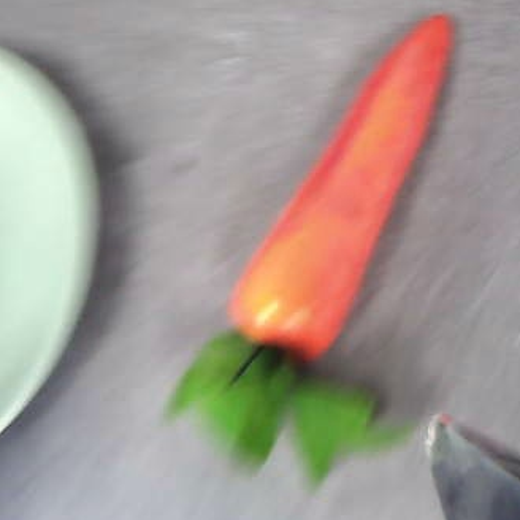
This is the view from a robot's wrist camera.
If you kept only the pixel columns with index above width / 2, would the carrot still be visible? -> Yes.
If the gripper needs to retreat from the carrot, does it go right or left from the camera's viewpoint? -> Left.
